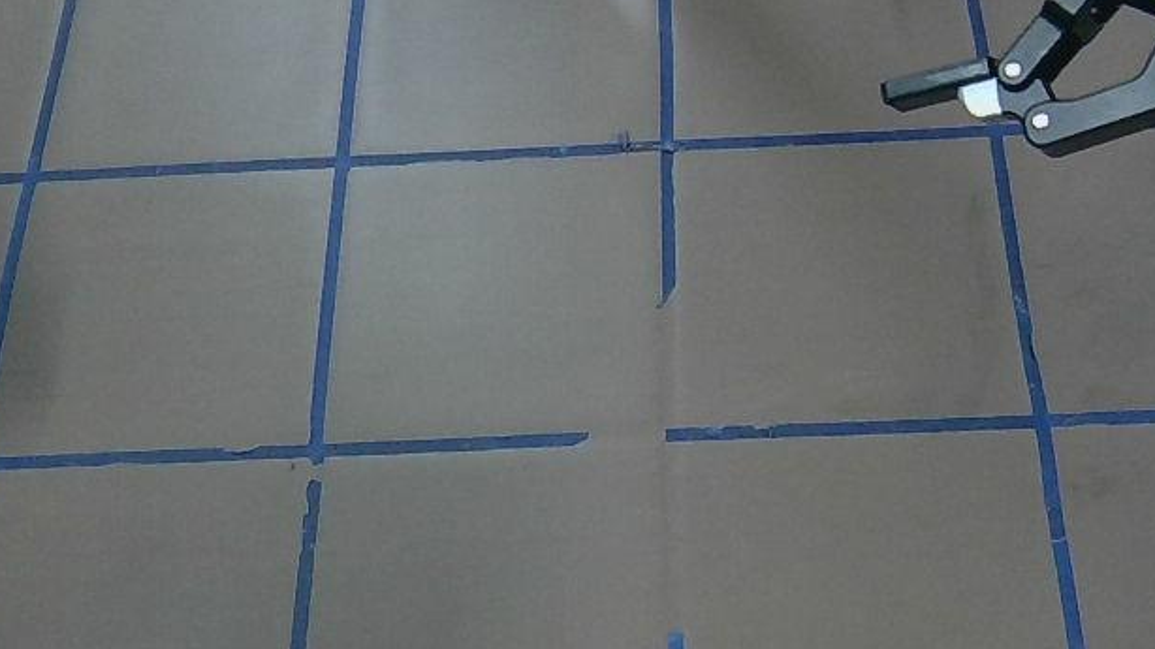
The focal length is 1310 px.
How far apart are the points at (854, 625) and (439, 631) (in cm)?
26.3
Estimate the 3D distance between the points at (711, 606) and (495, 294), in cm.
27.9
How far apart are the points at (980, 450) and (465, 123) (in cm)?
45.5
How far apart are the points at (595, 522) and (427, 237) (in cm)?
25.7
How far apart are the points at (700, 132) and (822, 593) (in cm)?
37.1
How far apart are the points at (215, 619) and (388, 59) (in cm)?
46.3
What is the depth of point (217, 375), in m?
0.92
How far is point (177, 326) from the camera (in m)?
0.94
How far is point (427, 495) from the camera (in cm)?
87.4
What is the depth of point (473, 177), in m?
0.98
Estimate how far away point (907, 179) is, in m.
0.95
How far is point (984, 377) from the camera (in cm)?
89.1
